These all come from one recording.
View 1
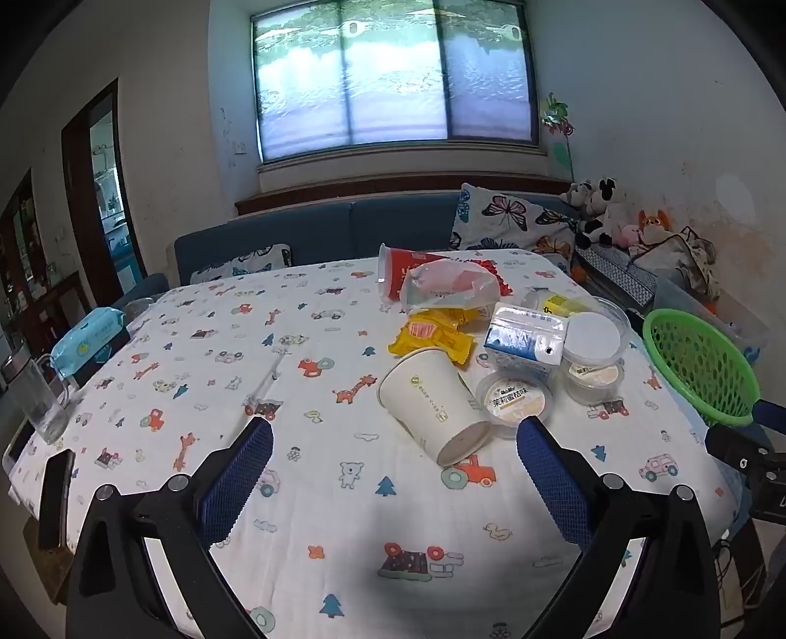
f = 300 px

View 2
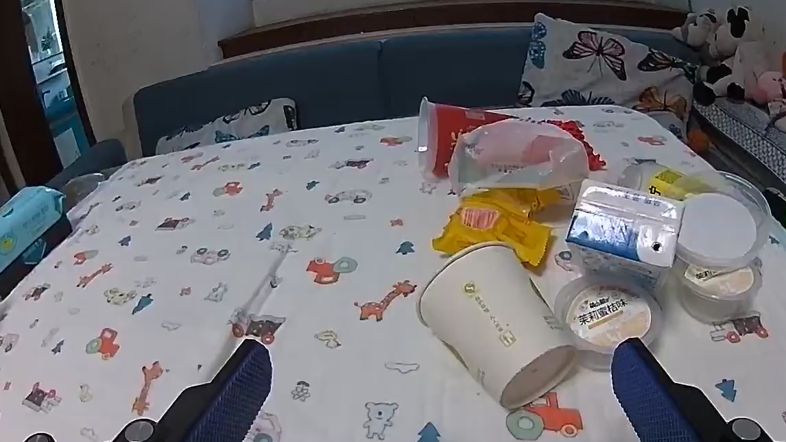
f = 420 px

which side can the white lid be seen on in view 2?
right
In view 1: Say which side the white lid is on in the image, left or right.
right
